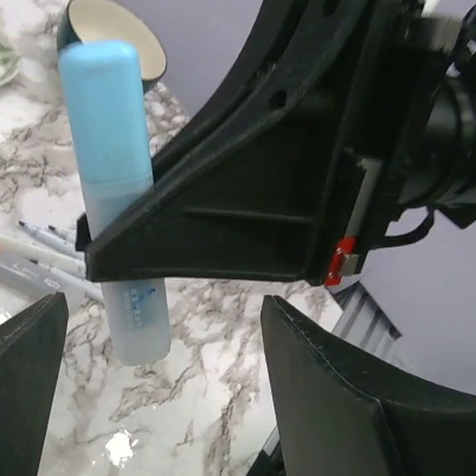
<question>Advance the TCP 8 cm along its approach direction: would it remain short of the white pen at pixel column 47, row 256?</question>
<answer>yep</answer>
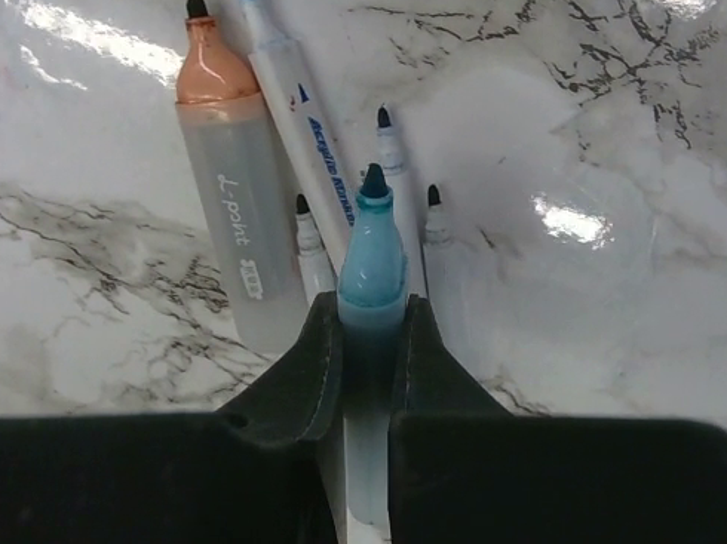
<question>Advance the TCP 1.8 cm along its approach direction: would it remain short of the white pen at pixel column 390, row 148?</question>
<answer>yep</answer>
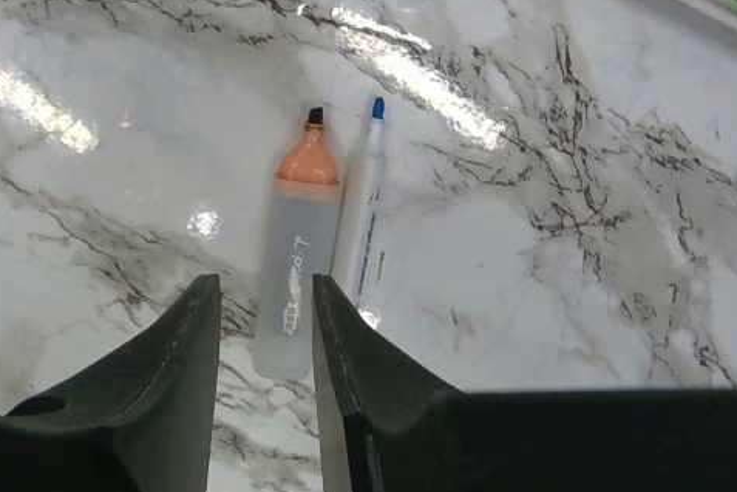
<question>Advance the TCP 3.4 cm along its approach direction: would it remain short of the white pen?</question>
<answer>yep</answer>
